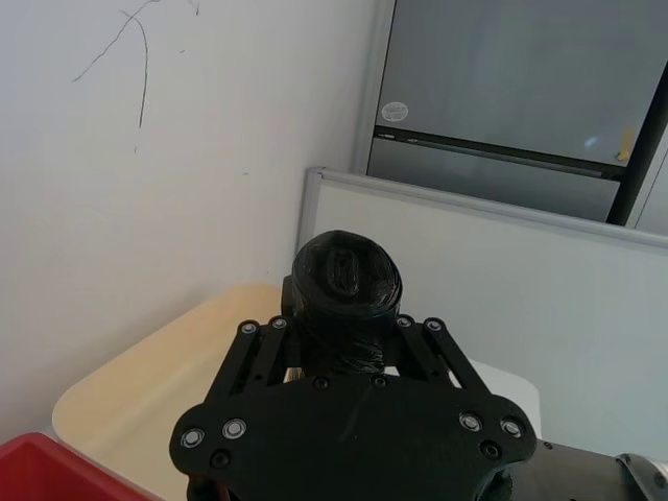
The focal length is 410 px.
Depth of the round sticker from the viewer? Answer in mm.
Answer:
Its depth is about 1045 millimeters.
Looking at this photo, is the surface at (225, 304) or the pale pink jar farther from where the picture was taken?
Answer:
I don't see a pale pink jar.
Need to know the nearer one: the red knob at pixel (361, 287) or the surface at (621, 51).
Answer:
I don't see any red knob in this image.
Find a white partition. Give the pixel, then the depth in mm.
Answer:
(510, 278), 766 millimeters
